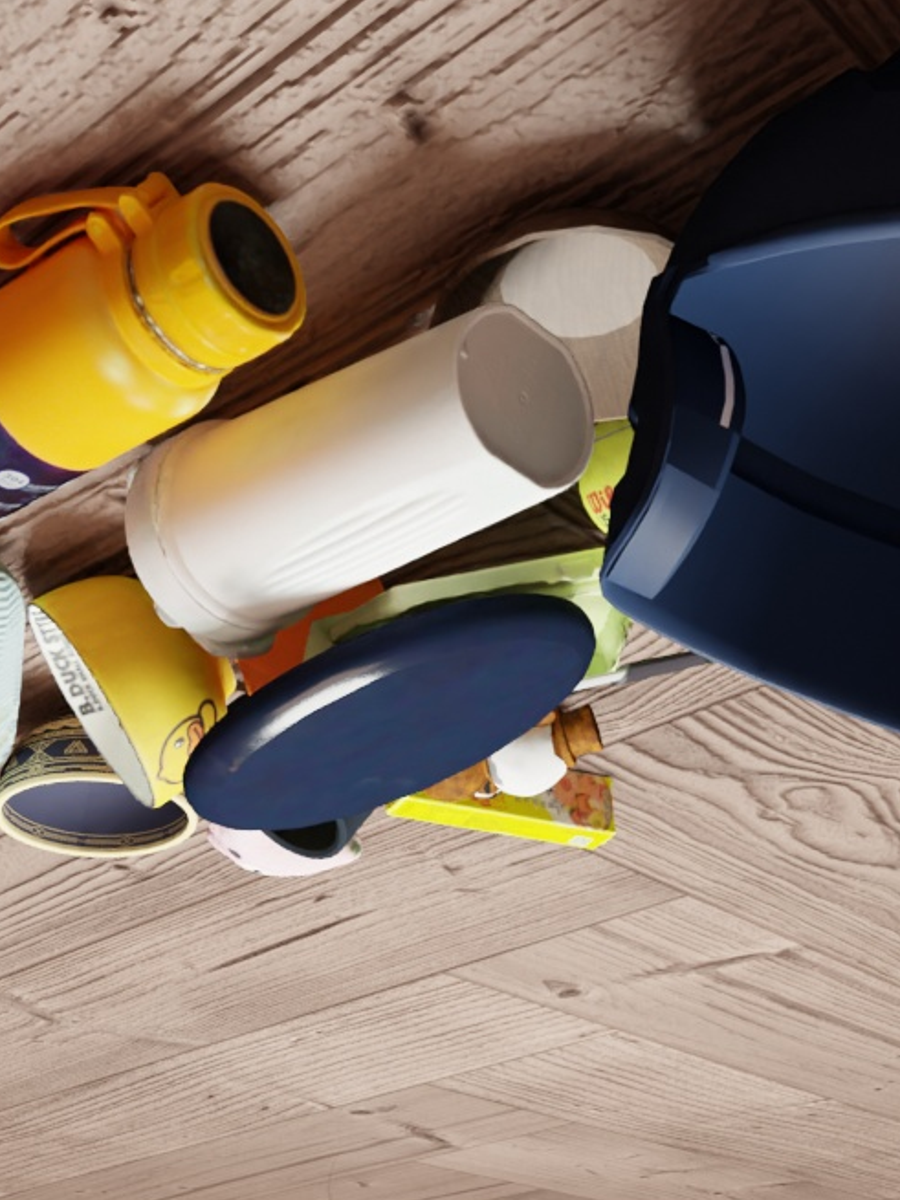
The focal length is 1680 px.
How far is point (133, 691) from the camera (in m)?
0.797
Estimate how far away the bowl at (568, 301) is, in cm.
65.1
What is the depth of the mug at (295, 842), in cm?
92.3
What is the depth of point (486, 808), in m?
1.028
